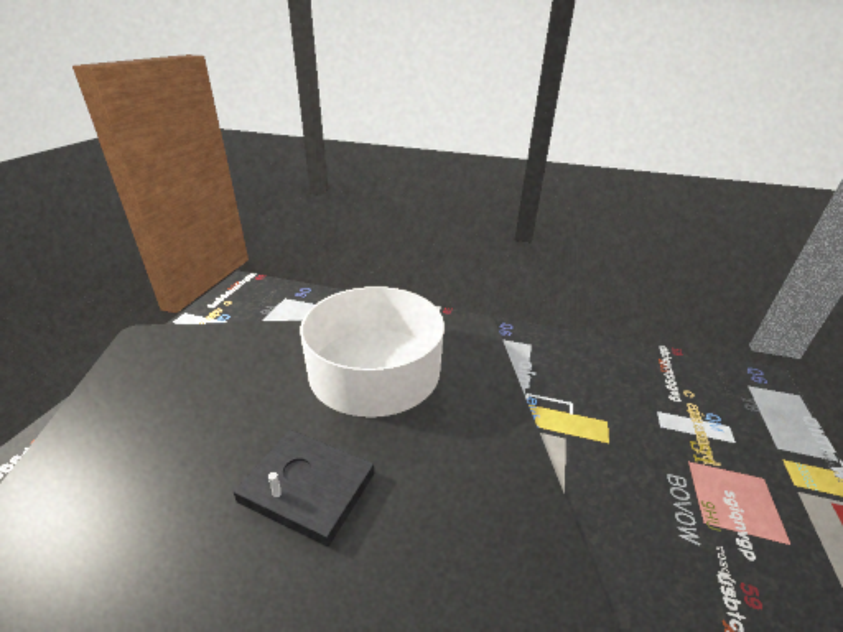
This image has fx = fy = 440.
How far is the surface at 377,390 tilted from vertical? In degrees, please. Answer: around 1 deg
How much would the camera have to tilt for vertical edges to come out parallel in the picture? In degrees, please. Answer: around 34 deg
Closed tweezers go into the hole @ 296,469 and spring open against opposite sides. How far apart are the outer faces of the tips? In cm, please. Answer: around 2.2 cm
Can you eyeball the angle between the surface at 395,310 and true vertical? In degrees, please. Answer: around 1 deg
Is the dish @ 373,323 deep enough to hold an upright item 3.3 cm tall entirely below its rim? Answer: yes
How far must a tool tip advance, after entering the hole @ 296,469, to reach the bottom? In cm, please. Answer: around 0.3 cm
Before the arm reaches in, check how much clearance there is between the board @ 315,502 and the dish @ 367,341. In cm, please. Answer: around 4.6 cm
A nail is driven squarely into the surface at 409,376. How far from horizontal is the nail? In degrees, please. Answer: around 1 deg
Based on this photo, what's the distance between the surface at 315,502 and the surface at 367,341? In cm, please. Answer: around 21.3 cm
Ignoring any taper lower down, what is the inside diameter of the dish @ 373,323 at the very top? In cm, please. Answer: around 13.7 cm
